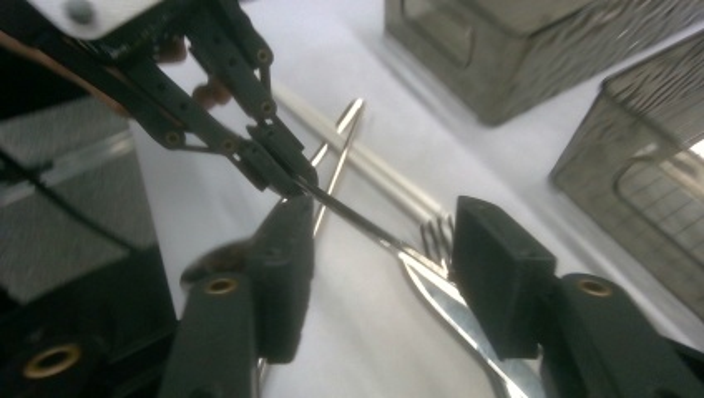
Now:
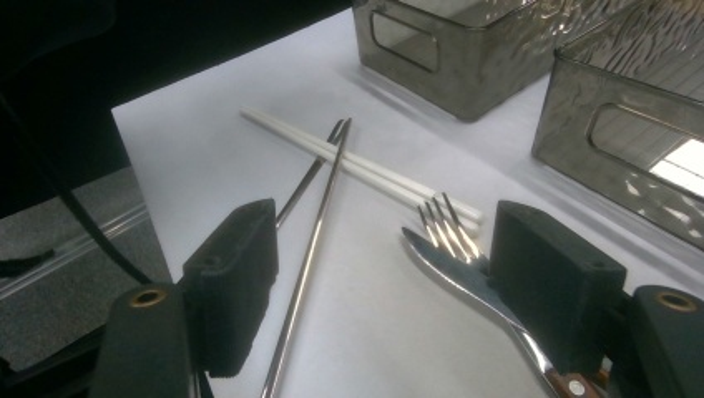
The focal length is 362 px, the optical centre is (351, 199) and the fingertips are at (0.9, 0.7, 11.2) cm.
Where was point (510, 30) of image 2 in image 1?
[556, 37]
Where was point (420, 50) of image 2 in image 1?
[452, 34]
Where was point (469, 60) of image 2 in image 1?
[503, 66]
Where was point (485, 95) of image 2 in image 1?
[514, 100]
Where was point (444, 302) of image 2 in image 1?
[428, 329]
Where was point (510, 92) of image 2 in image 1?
[541, 97]
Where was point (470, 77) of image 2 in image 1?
[501, 83]
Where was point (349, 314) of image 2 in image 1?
[335, 326]
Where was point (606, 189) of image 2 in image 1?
[617, 232]
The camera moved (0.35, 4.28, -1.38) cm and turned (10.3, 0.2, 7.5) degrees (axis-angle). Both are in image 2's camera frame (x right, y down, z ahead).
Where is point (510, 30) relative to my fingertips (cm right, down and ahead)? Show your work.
Match in image 1: (556, 37)
Lens distortion: small
Corrected for the turn = (556, 37) rotated by (-10.3, -0.2, -7.5) degrees = (524, 87)
Disparity in y = 87 - 30 = 57 px
Pixels from centre = 87 - 199 = -112 px
Depth = (focal length * move down - pixels from centre * move ahead) / disparity = (362 * 4.28 - (-112) * (-1.38)) / 57 = (1549.36 - 154.56) / 57 = 1394.8 / 57 = 24.5 cm
Right of the camera = (x - centre x) * depth / focal length = (510 - 351) * 24.5 / 362 = 10.8 cm
Down from the camera = (y - centre y) * depth / focal length = (30 - 199) * 24.5 / 362 = -11.4 cm
Offset = (right, down, depth) - fingertips = (10.8, -11.4, 24.5) - (0.9, 0.7, 11.2) = (9.9, -12.1, 13.3) cm
If I closed now, would that point be between the fingertips? no
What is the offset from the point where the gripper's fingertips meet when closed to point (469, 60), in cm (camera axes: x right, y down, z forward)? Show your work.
Match in image 1: (503, 66)
Lens distortion: small
Corrected for the turn = (503, 66) rotated by (-10.3, -0.2, -7.5) degrees = (480, 119)
Disparity in y = 119 - 60 = 59 px
Pixels from centre = 119 - 199 = -80 px
Depth = (focal length * move down - pixels from centre * move ahead) / disparity = (362 * 4.28 - (-80) * (-1.38)) / 59 = (1549.36 - 110.4) / 59 = 1438.96 / 59 = 24.4 cm
Right of the camera = (x - centre x) * depth / focal length = (469 - 351) * 24.4 / 362 = 8.0 cm
Down from the camera = (y - centre y) * depth / focal length = (60 - 199) * 24.4 / 362 = -9.4 cm
Offset = (right, down, depth) - fingertips = (8.0, -9.4, 24.4) - (0.9, 0.7, 11.2) = (7.1, -10.1, 13.2) cm
If I closed now, would that point be between the fingertips? no
